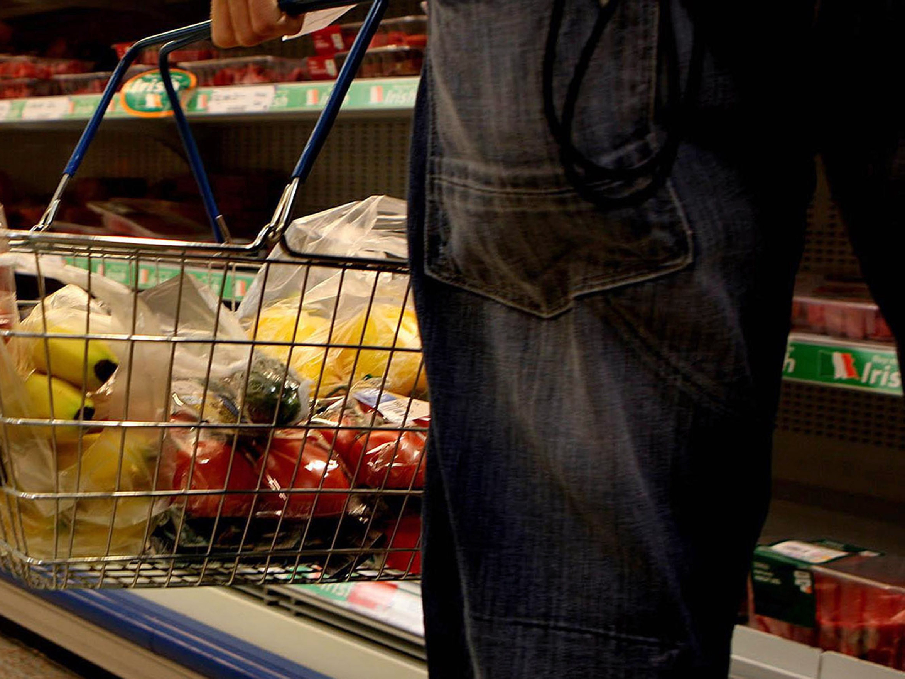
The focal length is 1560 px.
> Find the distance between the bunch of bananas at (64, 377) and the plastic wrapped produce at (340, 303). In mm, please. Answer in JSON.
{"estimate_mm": 342}
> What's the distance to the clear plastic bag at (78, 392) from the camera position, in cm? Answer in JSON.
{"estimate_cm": 117.4}
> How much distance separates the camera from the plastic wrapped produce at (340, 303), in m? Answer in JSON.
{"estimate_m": 1.447}
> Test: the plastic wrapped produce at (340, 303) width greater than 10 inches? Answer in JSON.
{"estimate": false}
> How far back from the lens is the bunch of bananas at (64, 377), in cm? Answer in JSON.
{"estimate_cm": 117.5}
